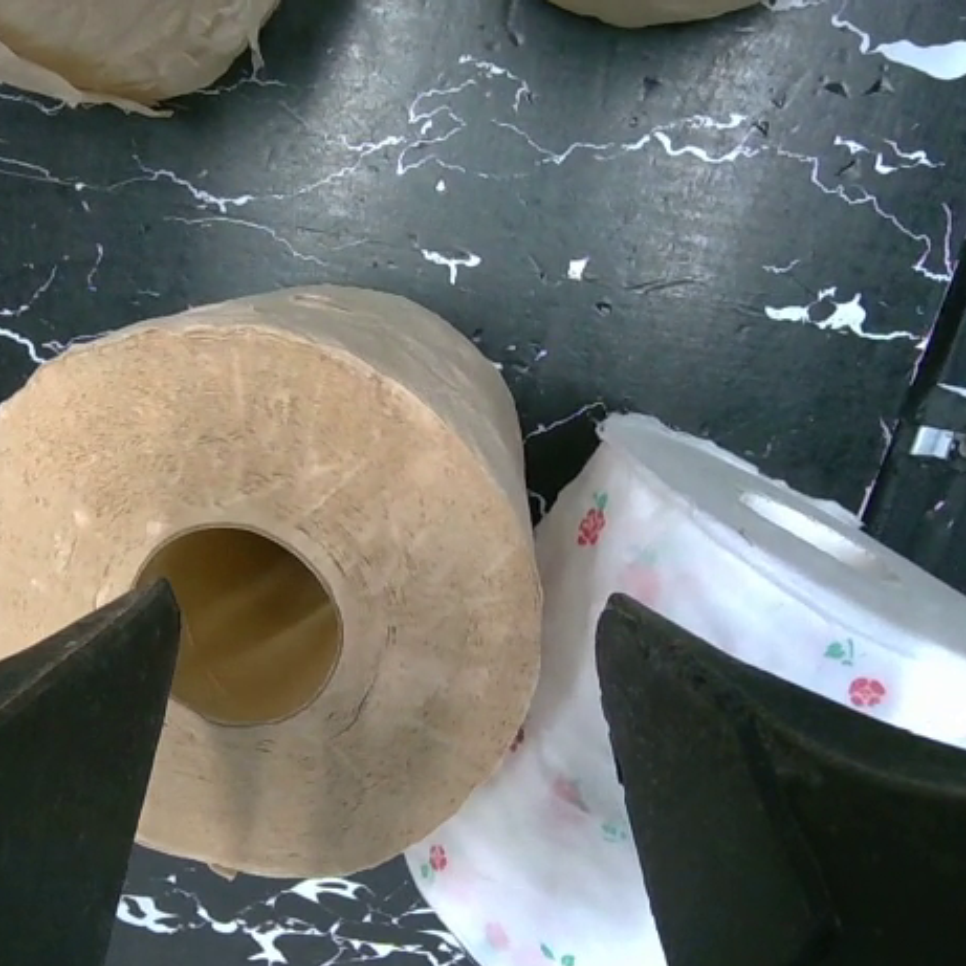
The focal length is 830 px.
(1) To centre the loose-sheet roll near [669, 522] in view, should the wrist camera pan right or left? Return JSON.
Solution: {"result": "right"}
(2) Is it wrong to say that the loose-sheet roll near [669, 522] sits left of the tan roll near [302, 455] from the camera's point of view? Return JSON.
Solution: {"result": "yes"}
